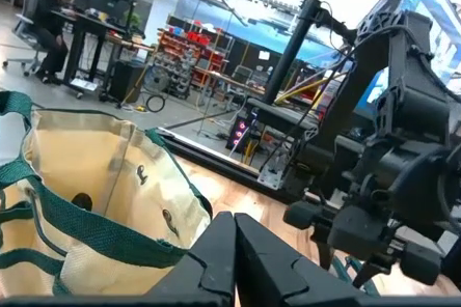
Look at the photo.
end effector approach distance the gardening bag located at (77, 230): 5.4 cm
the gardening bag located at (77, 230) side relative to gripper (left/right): left
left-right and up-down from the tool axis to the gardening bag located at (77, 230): 7.5 cm to the left, then 3.3 cm down
